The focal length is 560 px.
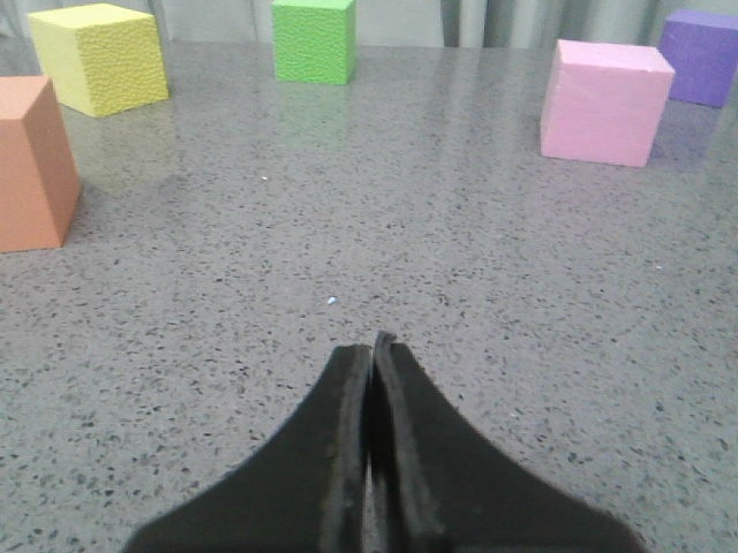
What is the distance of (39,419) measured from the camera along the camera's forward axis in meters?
0.178

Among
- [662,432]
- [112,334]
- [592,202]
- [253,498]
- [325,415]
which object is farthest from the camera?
[592,202]

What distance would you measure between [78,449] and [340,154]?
232mm

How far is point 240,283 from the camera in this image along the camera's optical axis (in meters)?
0.240

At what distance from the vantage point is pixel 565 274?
0.254 m

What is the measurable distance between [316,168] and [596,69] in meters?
0.173

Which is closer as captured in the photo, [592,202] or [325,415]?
[325,415]

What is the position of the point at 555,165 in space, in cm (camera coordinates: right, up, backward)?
(11.6, 5.3, -35.4)

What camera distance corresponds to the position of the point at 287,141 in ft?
1.220

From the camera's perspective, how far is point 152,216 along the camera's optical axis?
286 mm

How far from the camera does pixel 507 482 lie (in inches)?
2.71

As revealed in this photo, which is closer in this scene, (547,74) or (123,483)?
(123,483)

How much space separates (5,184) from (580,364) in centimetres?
24.1

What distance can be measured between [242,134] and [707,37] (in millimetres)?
362

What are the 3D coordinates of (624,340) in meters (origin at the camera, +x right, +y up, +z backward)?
(0.098, -0.034, -0.219)

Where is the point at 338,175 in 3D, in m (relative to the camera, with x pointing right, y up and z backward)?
(-0.019, 0.044, -0.331)

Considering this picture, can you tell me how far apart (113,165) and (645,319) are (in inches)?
11.45

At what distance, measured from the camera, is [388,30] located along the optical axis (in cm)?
59.3

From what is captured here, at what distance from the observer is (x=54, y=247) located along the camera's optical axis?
0.258m

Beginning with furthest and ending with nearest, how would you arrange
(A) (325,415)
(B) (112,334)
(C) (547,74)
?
(C) (547,74), (B) (112,334), (A) (325,415)

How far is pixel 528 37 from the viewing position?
2.012ft

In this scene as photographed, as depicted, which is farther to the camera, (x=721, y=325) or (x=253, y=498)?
(x=721, y=325)

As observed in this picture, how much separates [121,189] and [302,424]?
263 millimetres
